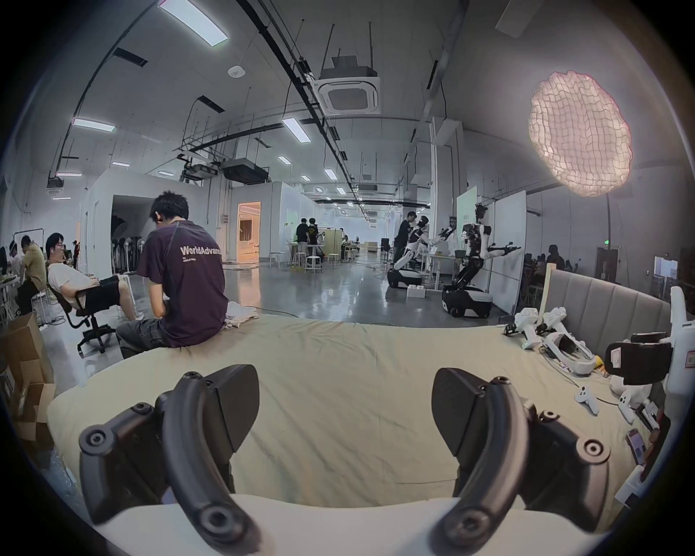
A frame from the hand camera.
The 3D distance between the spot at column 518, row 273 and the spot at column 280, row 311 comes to 328.1 cm.
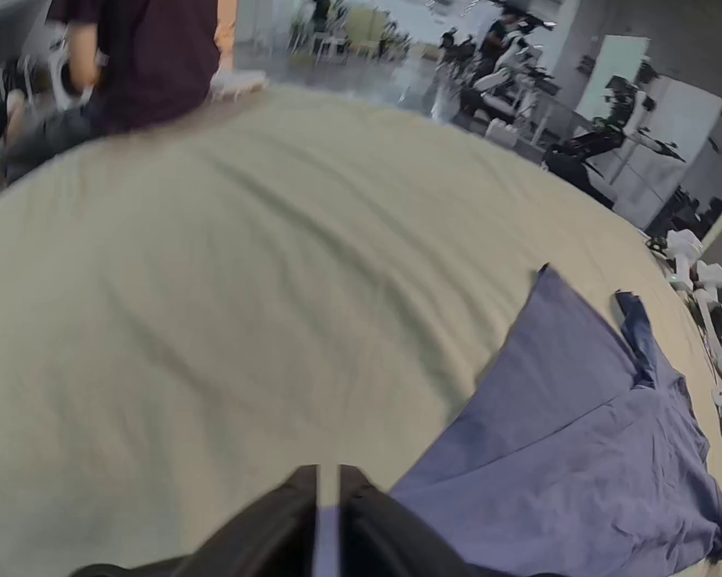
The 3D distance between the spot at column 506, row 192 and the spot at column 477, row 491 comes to 54.1 cm.
